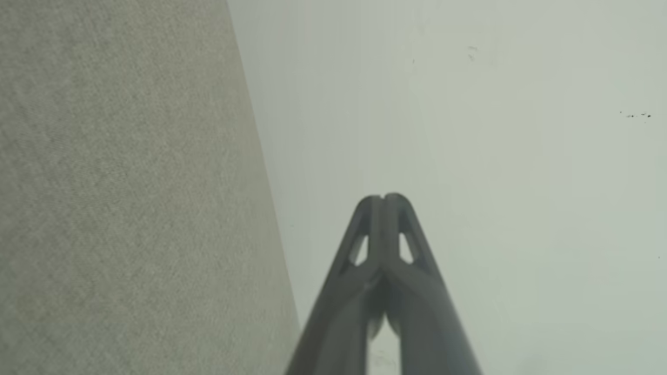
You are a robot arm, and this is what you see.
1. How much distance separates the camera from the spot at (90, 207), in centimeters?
20.6 centimeters
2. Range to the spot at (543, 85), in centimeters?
56.6 centimeters
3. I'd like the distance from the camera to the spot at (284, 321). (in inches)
19.4 inches
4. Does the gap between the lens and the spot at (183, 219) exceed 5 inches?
yes
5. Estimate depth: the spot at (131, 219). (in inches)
9.2 inches
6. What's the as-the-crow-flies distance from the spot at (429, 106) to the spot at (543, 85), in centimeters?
16.5 centimeters
